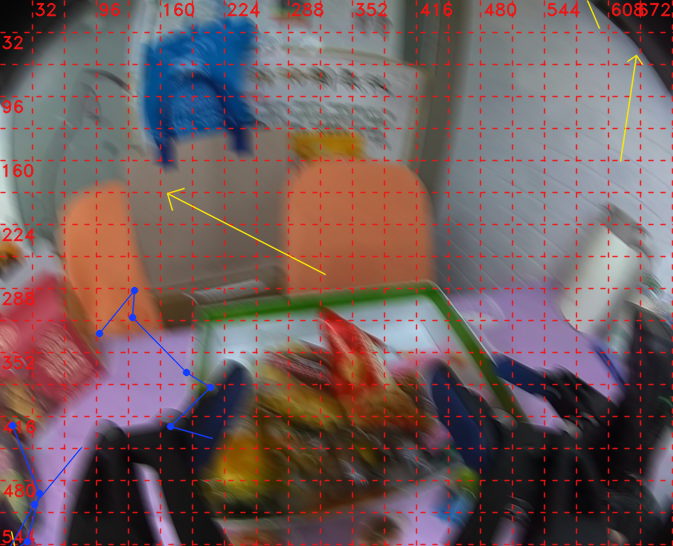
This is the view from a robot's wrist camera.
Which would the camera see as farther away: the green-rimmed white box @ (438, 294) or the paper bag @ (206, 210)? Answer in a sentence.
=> The farther one is the paper bag.
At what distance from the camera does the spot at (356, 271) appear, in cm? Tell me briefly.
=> 59.2 cm from the camera.
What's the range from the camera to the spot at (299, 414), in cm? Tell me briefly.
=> Close to 17.3 cm.
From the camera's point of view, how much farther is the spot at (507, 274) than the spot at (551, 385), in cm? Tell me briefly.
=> 51.5 cm farther.
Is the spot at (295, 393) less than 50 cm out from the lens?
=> Yes
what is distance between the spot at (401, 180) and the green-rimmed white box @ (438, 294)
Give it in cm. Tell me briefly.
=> Somewhere around 36.8 cm.
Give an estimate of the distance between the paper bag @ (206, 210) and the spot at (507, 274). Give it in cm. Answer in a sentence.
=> It's about 83.3 cm.
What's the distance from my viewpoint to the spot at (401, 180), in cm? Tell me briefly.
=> Roughly 55.3 cm from the viewpoint.
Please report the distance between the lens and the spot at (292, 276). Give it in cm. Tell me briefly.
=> Looks like 55.6 cm.
